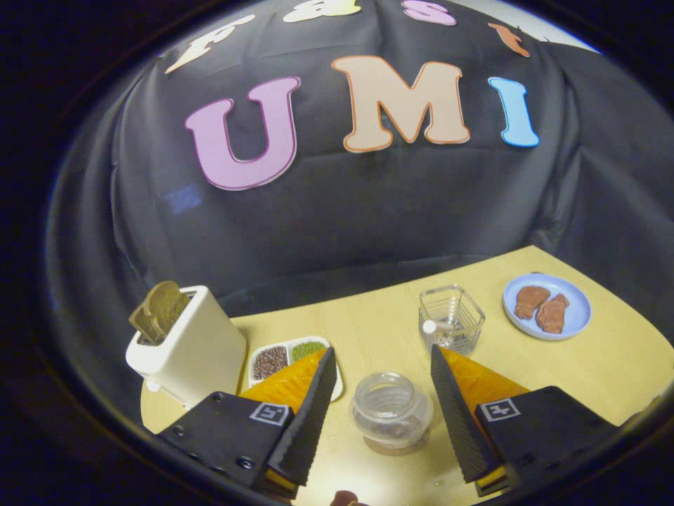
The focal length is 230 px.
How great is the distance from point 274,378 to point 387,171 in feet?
1.73

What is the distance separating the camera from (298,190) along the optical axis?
0.52 metres

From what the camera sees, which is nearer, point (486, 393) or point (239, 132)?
point (486, 393)

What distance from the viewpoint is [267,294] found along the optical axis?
0.63 m

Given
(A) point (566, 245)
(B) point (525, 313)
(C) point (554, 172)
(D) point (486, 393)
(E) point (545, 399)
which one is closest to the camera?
(E) point (545, 399)

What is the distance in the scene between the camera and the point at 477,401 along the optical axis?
6.4 cm

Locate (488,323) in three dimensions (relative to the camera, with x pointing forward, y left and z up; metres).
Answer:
(0.332, -0.267, -0.148)

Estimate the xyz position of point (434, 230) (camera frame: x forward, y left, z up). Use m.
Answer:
(0.592, -0.267, 0.073)

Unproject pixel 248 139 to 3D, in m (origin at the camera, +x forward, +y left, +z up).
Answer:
(0.445, 0.220, 0.295)

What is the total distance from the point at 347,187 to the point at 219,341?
1.482 feet

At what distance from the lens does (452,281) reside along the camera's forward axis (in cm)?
46.7

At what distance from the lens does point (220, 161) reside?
0.46 meters

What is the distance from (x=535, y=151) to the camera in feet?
1.61

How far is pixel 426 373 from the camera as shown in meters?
0.28

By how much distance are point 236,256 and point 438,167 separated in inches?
22.96

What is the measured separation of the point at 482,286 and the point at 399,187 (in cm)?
33.6

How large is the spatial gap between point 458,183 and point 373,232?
281mm

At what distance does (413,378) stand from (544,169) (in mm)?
869

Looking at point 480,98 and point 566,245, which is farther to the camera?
point 566,245

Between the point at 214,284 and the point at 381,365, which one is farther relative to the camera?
the point at 214,284

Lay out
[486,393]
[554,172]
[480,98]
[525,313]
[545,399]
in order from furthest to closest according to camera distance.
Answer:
[554,172] > [480,98] > [525,313] > [486,393] > [545,399]

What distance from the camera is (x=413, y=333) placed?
14.11 inches

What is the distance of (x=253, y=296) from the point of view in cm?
62.7
